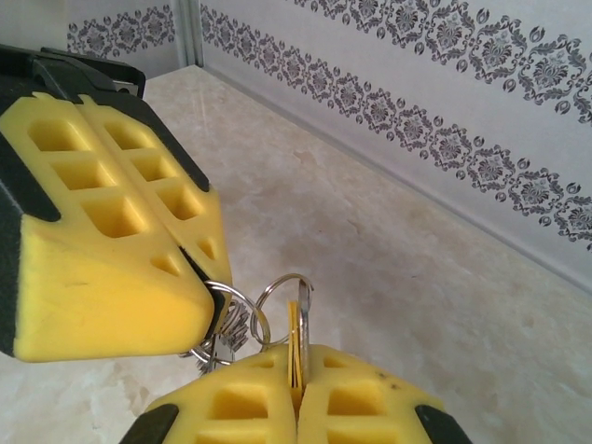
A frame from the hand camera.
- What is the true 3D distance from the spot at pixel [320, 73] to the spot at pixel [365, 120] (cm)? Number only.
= 11.0
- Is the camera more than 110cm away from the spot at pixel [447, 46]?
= No.
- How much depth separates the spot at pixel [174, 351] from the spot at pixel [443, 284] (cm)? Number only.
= 35.5
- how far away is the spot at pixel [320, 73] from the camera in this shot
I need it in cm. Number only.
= 59.8
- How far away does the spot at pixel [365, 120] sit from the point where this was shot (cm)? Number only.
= 58.2
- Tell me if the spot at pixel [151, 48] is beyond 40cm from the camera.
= Yes.
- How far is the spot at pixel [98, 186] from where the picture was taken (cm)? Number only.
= 8.4
